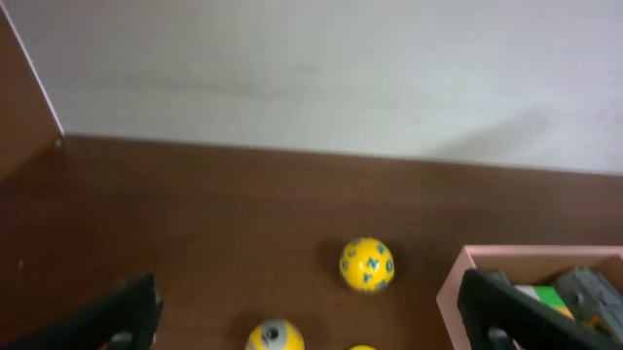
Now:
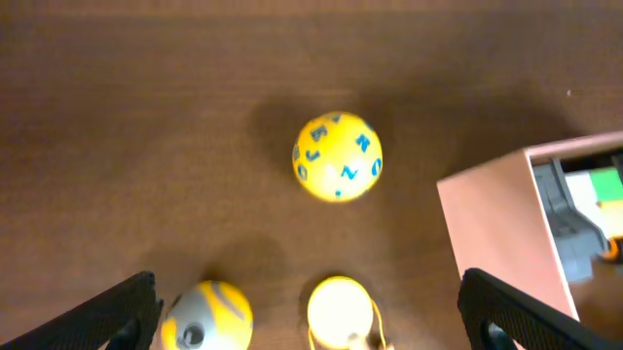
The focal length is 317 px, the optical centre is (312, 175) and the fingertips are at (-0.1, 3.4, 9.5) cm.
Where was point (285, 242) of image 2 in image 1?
[330, 321]
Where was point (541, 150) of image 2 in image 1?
[477, 249]
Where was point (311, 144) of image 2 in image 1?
[351, 247]
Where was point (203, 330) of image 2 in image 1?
[279, 331]
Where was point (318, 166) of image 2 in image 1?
[354, 261]
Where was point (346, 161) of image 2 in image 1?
[371, 256]
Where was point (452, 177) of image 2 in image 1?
[442, 287]
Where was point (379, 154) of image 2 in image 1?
[390, 258]
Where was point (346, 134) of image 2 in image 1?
[371, 243]
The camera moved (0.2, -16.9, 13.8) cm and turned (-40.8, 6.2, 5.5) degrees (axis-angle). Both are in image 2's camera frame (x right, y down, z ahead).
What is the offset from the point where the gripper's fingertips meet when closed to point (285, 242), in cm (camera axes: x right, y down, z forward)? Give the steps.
Same point in image 1: (330, 321)
Lens distortion: small
Without the rotation = (330, 321) rotated by (40.8, -6.2, -5.5) degrees = (296, 83)
Parallax in y = 83 - 242 = -159 px
Pixels from centre = 83 - 175 = -92 px
Depth = (focal length * move down - pixels from centre * move ahead) / parallax = (317 * (-16.9) - (-92) * 13.8) / (-159) = (-5357.3 - (-1269.6)) / (-159) = -4087.7 / (-159) = 25.7 cm
Right of the camera = (x - centre x) * depth / focal length = (285 - 312) * 25.7 / 317 = -2.2 cm
Down from the camera = (y - centre y) * depth / focal length = (242 - 175) * 25.7 / 317 = 5.4 cm
Offset = (right, down, depth) - fingertips = (-2.2, 5.4, 25.7) - (-0.1, 3.4, 9.5) = (-2.1, 2.0, 16.2) cm
If I closed now, would that point be between the fingertips? no
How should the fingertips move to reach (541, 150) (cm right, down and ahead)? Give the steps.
Same point in image 1: (477, 249)
Lens distortion: small
Without the rotation = (477, 249) rotated by (40.8, -6.2, -5.5) degrees = (445, -6)
Parallax in y = -6 - 150 = -156 px
Pixels from centre = -6 - 175 = -181 px
Depth = (focal length * move down - pixels from centre * move ahead) / parallax = (317 * (-16.9) - (-181) * 13.8) / (-156) = (-5357.3 - (-2497.8)) / (-156) = -2859.5 / (-156) = 18.3 cm
Right of the camera ~ 13.4 cm
Down from the camera ~ -1.5 cm
Offset = (right, down, depth) - fingertips = (13.4, -1.5, 18.3) - (-0.1, 3.4, 9.5) = (13.5, -4.9, 8.8) cm
If I closed now, would that point be between the fingertips? no
